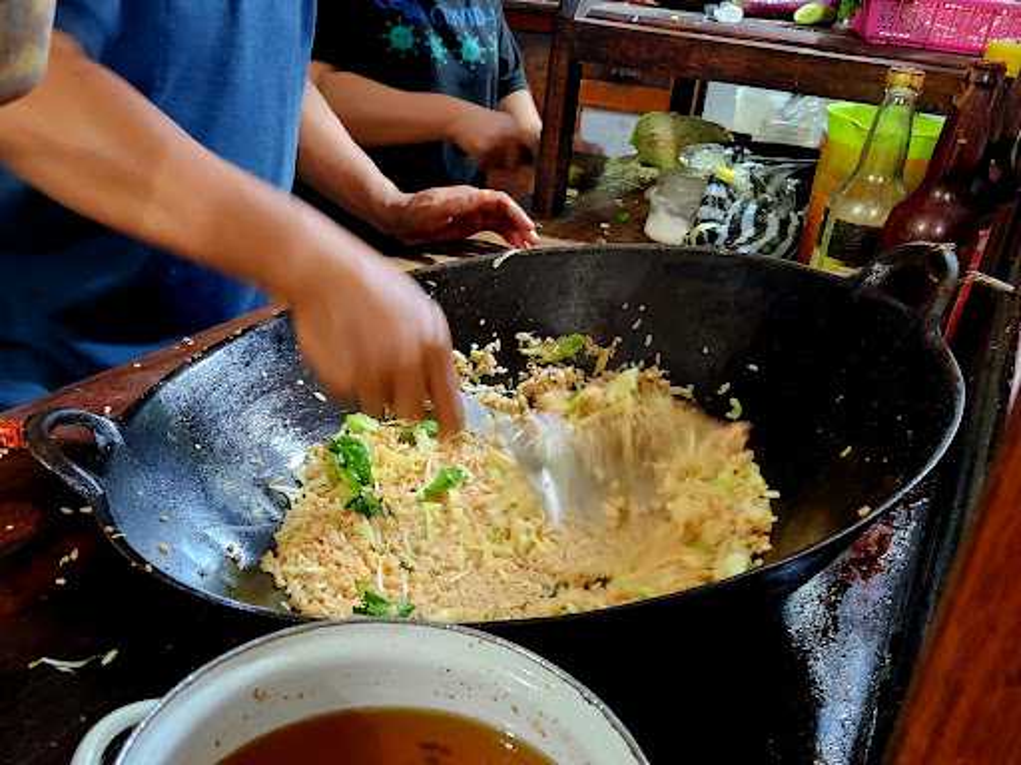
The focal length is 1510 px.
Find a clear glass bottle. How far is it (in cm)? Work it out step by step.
Position in the image: (872, 182)
Edges: (834, 271), (916, 70)
Size in the image = √((916 − 834)² + (271 − 70)²) = 217 px
Real size ≈ 18.3 cm
Distance from the camera = focal length × real size ÷ size in the image = 1510 × 18.3 ÷ 217 = 127.3 cm
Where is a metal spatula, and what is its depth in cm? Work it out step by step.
Position in the image: (543, 457)
Edges: (463, 393), (599, 510)
Size in the image = √((599 − 463)² + (510 − 393)²) = 179 px
Real size ≈ 13.0 cm
Distance from the camera = focal length × real size ÷ size in the image = 1510 × 13.0 ÷ 179 = 109.7 cm
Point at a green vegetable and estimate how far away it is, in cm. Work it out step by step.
Position in the image: (673, 136)
Edges: (631, 142), (724, 130)
Size in the image = √((724 − 631)² + (142 − 130)²) = 94 px
Real size ≈ 10.3 cm
Distance from the camera = focal length × real size ÷ size in the image = 1510 × 10.3 ÷ 94 = 165.5 cm
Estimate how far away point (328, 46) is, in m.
1.62
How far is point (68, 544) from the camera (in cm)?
94.0
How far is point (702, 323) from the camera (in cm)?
113.6
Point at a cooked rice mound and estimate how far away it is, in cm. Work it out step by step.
Position in the image: (509, 520)
Edges: (266, 556), (756, 469)
Size in the image = √((756 − 266)² + (556 − 469)²) = 498 px
Real size ≈ 33.6 cm
Distance from the camera = focal length × real size ÷ size in the image = 1510 × 33.6 ÷ 498 = 101.9 cm
